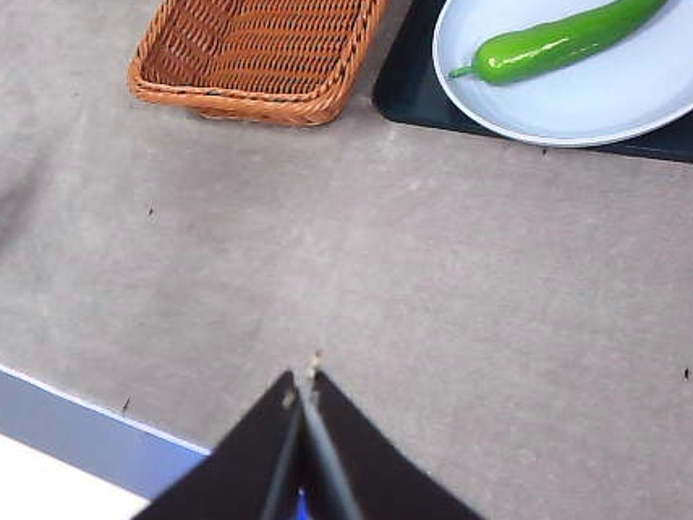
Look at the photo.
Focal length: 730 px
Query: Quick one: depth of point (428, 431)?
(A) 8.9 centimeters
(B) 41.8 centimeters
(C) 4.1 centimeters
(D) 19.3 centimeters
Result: (B)
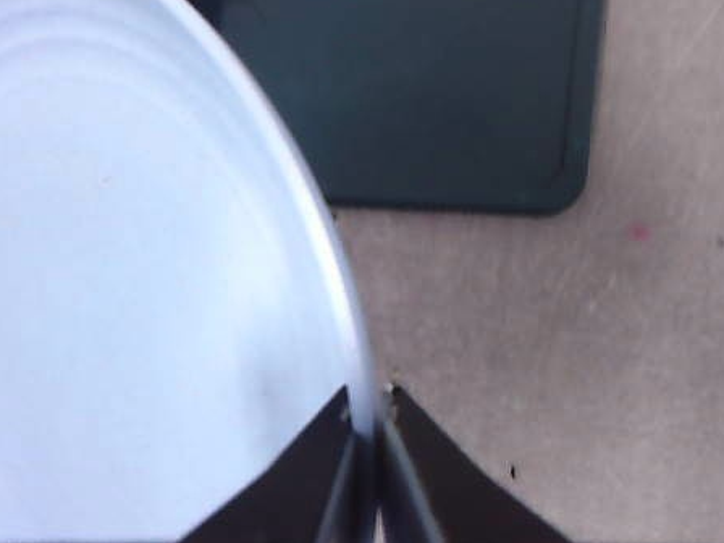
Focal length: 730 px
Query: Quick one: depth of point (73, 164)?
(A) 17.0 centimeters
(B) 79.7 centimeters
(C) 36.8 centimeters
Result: (A)
